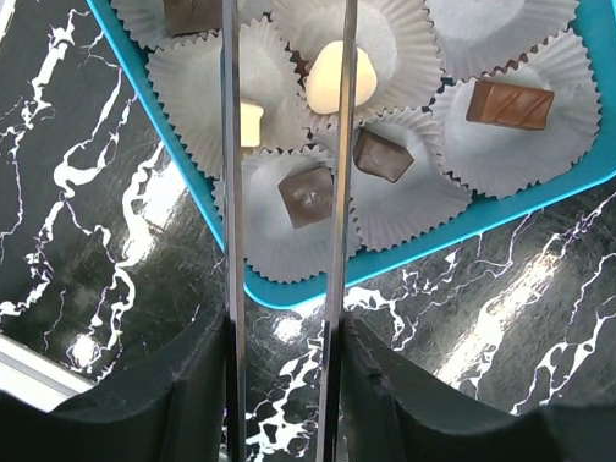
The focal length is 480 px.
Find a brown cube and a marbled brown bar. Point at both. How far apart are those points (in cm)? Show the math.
Brown cube: pixel (307, 191), depth ≈ 24.5 cm
Marbled brown bar: pixel (505, 105), depth ≈ 22.9 cm
Gap across the image ≈ 10.3 cm
Depth gap = 24.5 − 22.9 = 1.6 cm
Total distance = √(gap across the image² + depth gap²) = √(10.3² + 1.6²) = 10.4 cm
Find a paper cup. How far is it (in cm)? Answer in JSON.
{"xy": [498, 160], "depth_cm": 24.2}
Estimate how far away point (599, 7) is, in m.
0.186
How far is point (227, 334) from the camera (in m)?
0.126
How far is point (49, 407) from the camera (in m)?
0.326
